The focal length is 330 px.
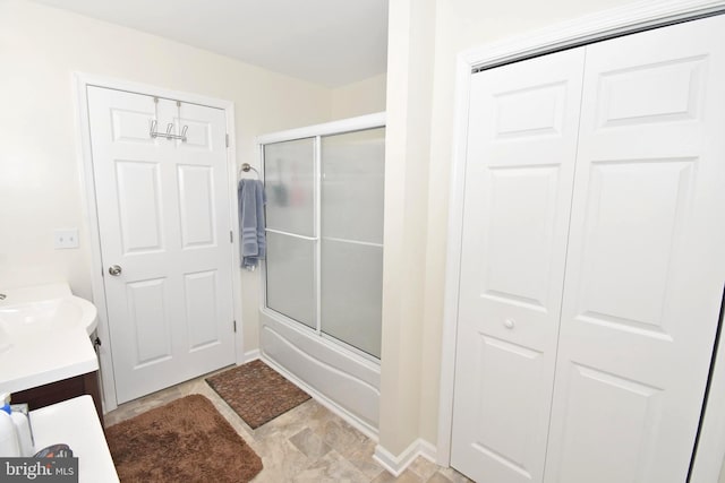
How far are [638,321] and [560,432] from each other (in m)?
0.58

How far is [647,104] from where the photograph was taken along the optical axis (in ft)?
3.64

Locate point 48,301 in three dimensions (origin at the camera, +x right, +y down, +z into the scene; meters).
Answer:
(-1.58, 0.30, 1.65)

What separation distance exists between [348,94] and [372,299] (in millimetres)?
2075

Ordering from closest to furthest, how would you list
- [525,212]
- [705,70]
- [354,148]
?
[705,70], [525,212], [354,148]

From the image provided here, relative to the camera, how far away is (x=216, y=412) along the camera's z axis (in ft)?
7.18

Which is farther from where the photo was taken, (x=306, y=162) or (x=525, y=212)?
(x=306, y=162)

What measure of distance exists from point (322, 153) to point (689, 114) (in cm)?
175

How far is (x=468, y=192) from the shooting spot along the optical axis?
1.54 m

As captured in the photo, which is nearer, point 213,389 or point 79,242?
point 79,242

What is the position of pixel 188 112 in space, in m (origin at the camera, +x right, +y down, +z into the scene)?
(-1.24, -0.92, 2.35)

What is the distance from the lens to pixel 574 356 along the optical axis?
1.33m

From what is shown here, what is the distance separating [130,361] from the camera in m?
2.29

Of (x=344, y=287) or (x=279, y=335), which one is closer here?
(x=344, y=287)

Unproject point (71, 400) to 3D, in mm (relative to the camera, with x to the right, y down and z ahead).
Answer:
(-816, 449, 924)

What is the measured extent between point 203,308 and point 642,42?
9.53ft

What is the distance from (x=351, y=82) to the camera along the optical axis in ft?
9.91

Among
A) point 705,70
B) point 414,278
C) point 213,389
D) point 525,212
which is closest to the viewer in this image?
point 705,70

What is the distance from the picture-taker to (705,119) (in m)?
1.03

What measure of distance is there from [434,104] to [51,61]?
7.07ft

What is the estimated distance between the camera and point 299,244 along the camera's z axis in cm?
248

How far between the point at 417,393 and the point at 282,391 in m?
1.13

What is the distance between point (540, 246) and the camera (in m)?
1.38
